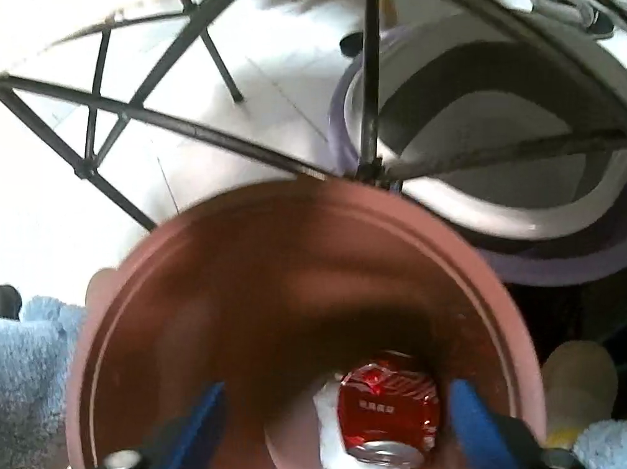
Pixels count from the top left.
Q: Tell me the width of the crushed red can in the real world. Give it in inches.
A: 3.6
